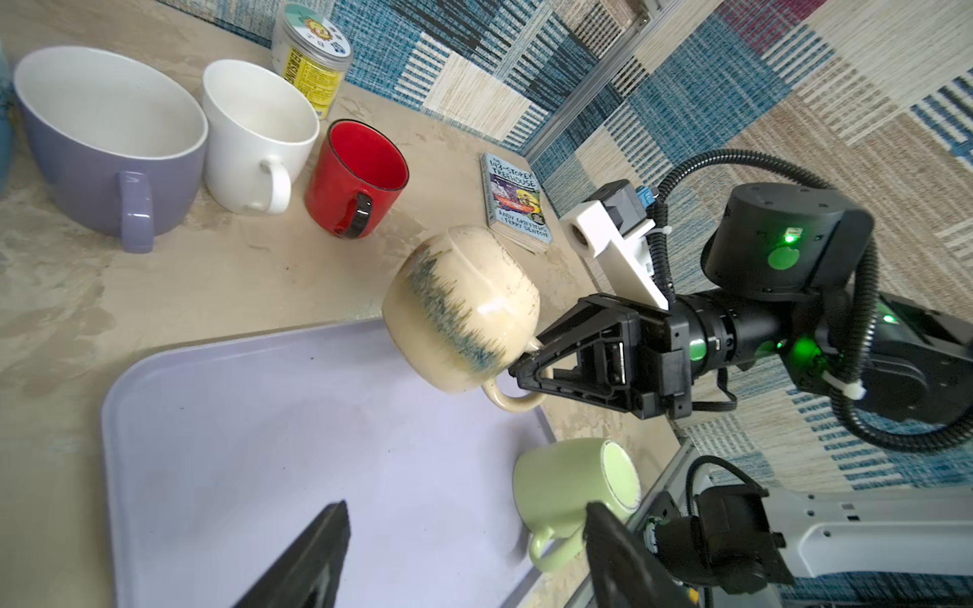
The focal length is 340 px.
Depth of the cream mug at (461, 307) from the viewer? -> 195 mm
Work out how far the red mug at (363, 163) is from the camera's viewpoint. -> 397 mm
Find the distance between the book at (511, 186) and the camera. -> 685 mm
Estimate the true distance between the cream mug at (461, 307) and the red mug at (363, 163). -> 277 mm
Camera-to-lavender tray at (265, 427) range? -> 251 mm
